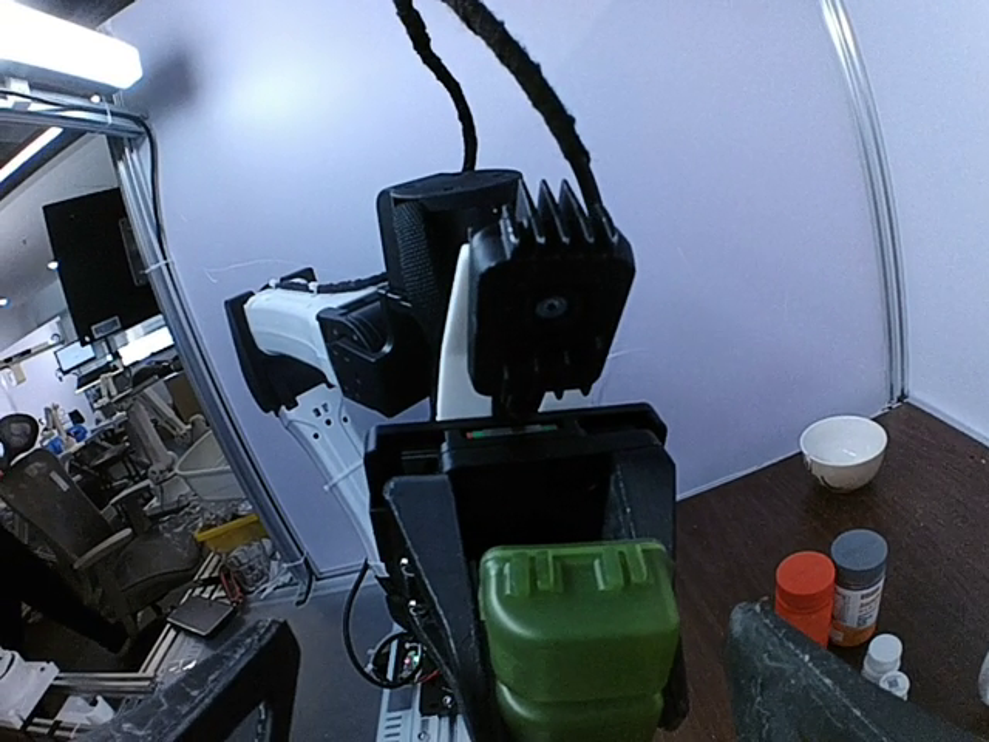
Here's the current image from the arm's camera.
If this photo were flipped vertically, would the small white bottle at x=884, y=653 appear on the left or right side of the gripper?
right

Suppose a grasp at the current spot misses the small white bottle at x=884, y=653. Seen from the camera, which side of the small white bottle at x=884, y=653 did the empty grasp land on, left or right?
left

